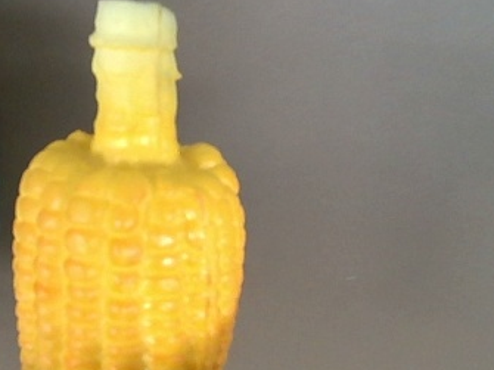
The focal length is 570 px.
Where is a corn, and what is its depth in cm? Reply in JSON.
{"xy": [130, 215], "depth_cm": 10.7}
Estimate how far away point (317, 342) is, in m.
0.45
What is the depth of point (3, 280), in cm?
45.6
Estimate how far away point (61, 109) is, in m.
0.38
